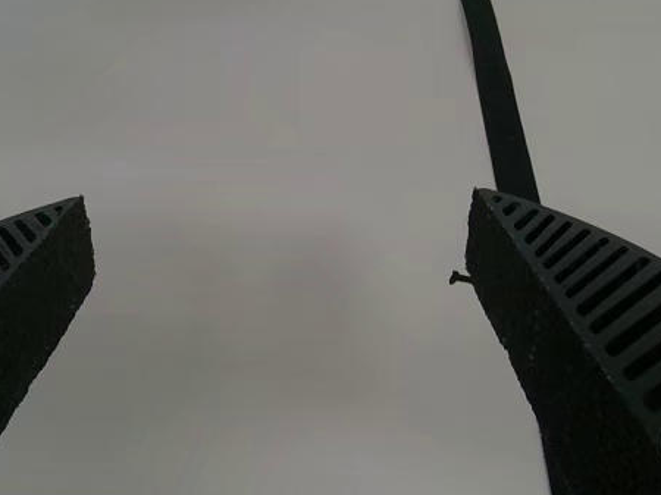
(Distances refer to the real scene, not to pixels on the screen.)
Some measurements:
1. Straight-line distance, the spot at pixel (235, 8) to the spot at pixel (403, 62)?
Around 146 mm.
2. How far off is the spot at pixel (147, 103) from the spot at pixel (382, 225)?
~185 mm
3. How far does the camera sit from the spot at pixel (403, 62)?
It's 415 mm away.
4. Determine whether the spot at pixel (147, 103) is located at a distance greater than 200 mm from the camera. (Y/N)
Y
